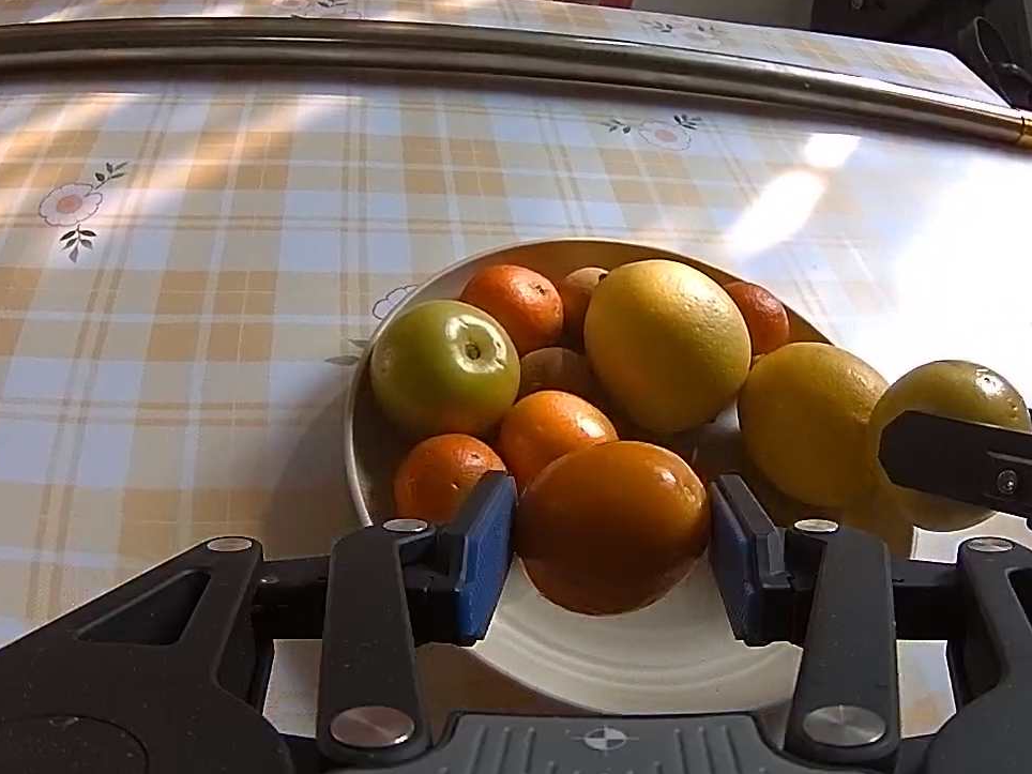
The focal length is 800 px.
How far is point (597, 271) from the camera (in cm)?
31.6
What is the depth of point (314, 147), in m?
0.376
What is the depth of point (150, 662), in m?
0.063
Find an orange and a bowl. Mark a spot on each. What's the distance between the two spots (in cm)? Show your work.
Orange: pixel (612, 526), depth ≈ 13.4 cm
Bowl: pixel (623, 659), depth ≈ 22.3 cm
Offset in the image plane ≈ 6.9 cm
Depth offset = 22.3 - 13.4 = 8.9 cm
Distance = sqrt(offset in the image plane^2 + depth offset^2) = sqrt(6.9^2 + 8.9^2) = 11.3 cm
